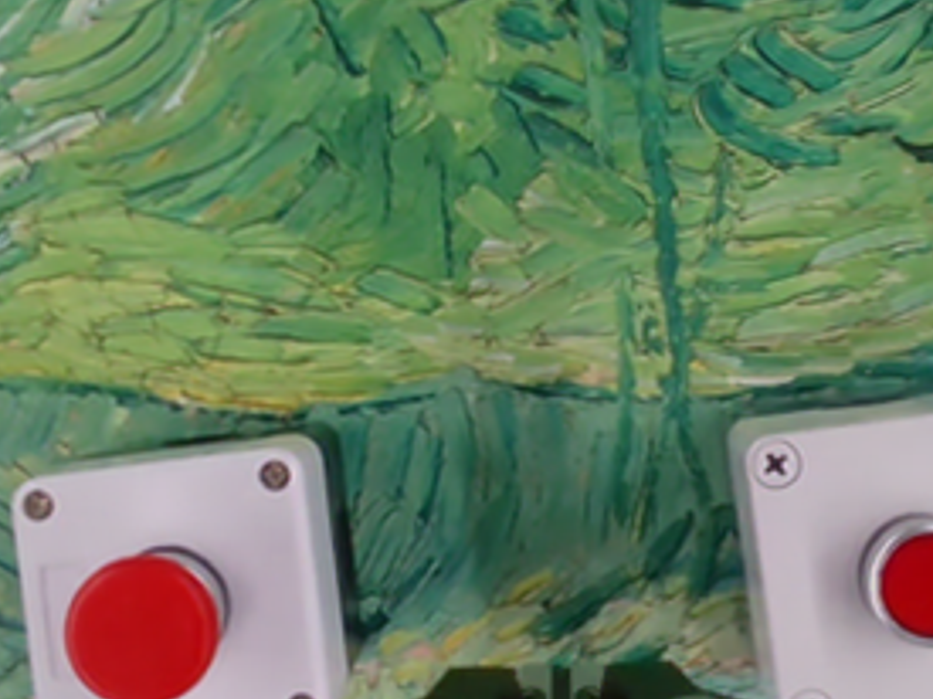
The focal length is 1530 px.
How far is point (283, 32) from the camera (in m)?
0.44
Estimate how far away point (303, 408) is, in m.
0.44
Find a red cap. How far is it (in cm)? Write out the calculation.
Location: (140, 632)
Edges: (88, 685), (198, 575)
Size in the image = sqrt((198 - 88)**2 + (685 - 575)**2) = 156 px
Real size ~ 3.5 cm
Distance = focal length * real size / size in the image = 1530 * 3.5 / 156 = 34.3 cm
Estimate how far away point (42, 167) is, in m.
0.44
